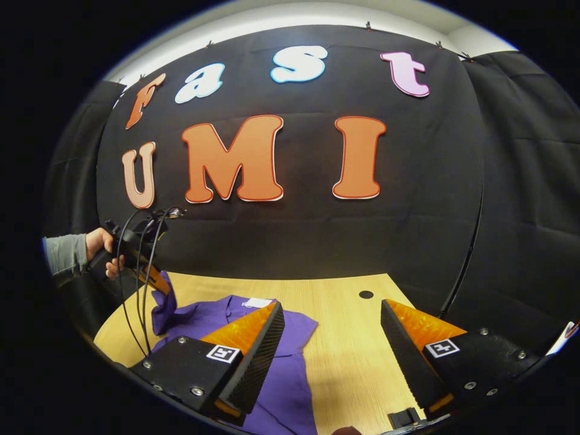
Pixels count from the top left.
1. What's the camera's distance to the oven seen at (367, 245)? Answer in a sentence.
The camera can't see the oven from here.
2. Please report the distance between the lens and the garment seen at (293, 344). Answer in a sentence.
The range from the camera to the garment seen at (293, 344) is 37.4 centimetres.
